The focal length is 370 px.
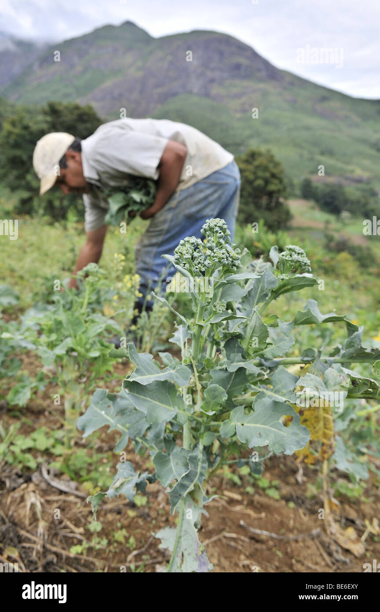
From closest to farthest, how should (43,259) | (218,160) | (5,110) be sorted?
(218,160)
(43,259)
(5,110)

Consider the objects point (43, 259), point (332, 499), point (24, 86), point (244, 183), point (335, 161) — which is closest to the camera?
point (332, 499)

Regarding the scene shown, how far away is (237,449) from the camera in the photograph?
3.40 ft

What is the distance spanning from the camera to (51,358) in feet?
4.72

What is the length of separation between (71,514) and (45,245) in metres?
4.54

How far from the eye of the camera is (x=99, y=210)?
3270mm

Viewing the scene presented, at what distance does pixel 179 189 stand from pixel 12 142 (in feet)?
33.8

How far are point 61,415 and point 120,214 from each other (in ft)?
5.03

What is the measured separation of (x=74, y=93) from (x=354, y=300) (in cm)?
2759

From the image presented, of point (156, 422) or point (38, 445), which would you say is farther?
point (38, 445)

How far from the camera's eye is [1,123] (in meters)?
13.5

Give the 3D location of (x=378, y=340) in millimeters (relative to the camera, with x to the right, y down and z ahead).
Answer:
(1077, 195, 2121)

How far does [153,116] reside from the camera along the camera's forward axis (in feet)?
59.4

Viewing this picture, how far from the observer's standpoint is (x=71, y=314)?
153 centimetres

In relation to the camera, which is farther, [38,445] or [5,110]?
[5,110]

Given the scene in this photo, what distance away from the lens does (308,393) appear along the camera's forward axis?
835mm

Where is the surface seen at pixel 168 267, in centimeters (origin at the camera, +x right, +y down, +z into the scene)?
(-16, -28, 274)

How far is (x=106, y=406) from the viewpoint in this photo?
1200mm

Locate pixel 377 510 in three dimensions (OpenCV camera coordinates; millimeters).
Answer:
(1023, 1113, 2020)

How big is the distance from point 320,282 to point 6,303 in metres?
1.81

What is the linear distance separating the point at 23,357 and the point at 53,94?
95.1 feet

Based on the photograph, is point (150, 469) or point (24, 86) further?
point (24, 86)

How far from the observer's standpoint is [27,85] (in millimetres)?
32938
